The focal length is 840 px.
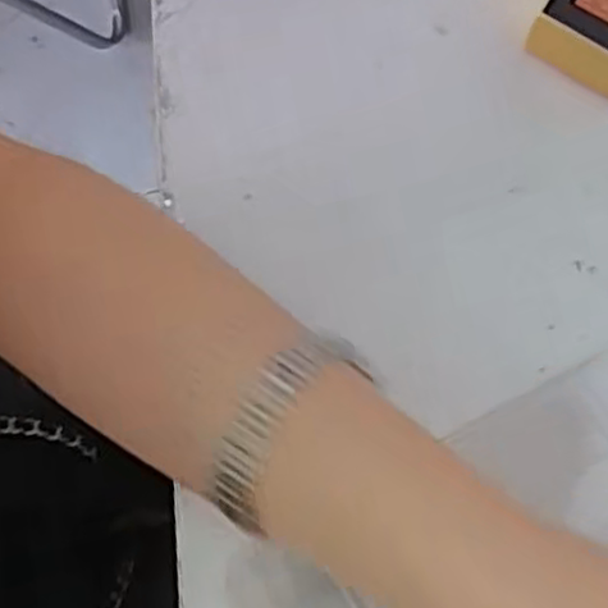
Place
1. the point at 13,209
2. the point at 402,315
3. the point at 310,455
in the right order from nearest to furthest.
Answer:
the point at 310,455
the point at 13,209
the point at 402,315

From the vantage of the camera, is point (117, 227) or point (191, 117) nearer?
point (117, 227)

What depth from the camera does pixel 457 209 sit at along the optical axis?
36.4 cm

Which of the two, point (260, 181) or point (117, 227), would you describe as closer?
point (117, 227)

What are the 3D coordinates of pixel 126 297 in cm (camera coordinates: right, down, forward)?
(-5.6, -0.3, 27.3)

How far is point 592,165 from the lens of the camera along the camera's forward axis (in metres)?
0.36

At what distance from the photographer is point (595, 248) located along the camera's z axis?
35.8 cm

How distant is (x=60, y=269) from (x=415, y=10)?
212mm

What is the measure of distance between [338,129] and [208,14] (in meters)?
0.09

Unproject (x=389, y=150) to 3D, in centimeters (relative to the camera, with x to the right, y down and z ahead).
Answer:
(3.8, -6.9, 37.0)

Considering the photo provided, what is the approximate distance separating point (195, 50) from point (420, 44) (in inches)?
4.14

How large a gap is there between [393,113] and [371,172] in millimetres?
30

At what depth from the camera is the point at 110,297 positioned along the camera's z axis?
0.27 meters

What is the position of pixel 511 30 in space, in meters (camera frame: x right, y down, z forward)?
(0.097, -0.128, 0.373)

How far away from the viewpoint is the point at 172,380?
10.35 inches

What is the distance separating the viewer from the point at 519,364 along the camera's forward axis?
0.35 meters

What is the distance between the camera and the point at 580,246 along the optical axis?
0.36 m

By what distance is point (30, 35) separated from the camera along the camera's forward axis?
1154 mm

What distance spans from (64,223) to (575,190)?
0.710 feet

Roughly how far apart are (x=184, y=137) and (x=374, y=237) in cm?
9.7

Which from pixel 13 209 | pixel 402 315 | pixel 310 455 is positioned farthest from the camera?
pixel 402 315

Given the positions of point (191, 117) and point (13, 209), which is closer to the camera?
point (13, 209)

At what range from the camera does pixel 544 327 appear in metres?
0.35
